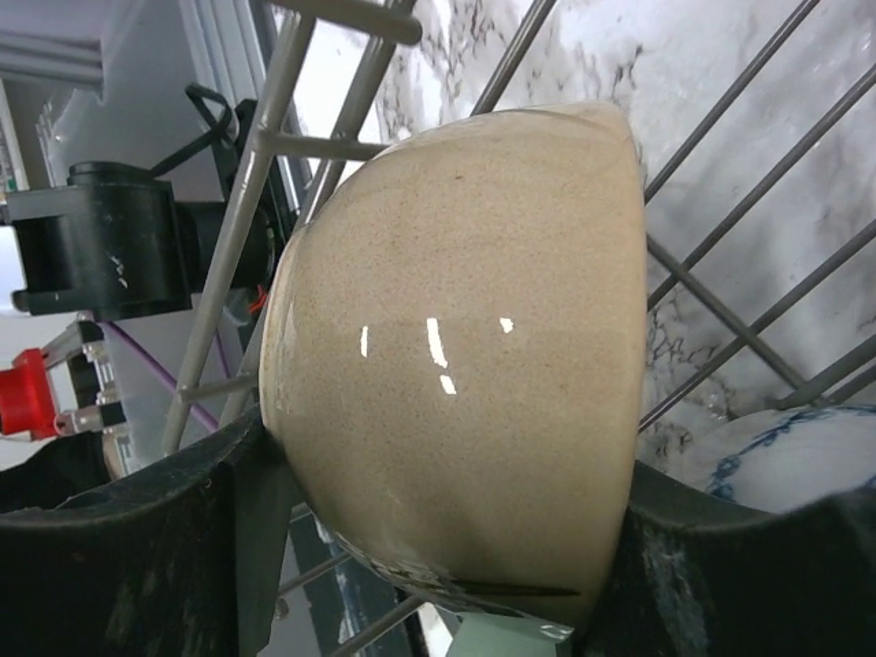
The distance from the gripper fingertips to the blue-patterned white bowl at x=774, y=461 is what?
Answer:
approx. 8.5 cm
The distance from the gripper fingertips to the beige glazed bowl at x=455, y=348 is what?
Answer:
approx. 7.6 cm
